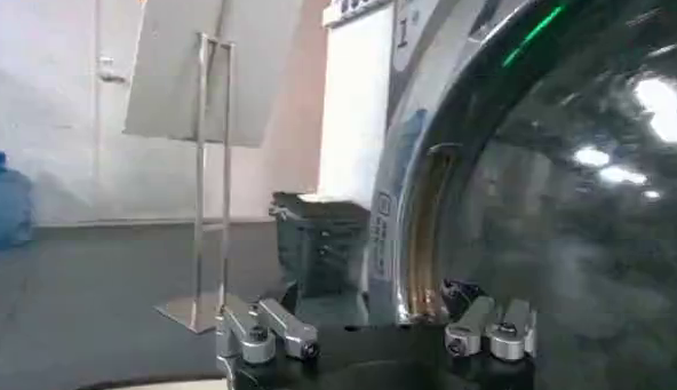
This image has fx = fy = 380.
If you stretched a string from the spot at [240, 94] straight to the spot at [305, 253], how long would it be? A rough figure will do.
0.7 meters.
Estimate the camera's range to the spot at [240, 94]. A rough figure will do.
1.4 meters.
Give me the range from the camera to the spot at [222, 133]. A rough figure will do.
1.4 meters.
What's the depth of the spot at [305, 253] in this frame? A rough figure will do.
1.6 meters.
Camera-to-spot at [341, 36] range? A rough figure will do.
2.2 meters.
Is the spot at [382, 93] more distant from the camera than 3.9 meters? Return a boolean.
False
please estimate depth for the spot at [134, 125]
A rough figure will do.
1.2 meters.
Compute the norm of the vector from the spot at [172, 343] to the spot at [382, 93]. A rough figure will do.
1.4 meters.
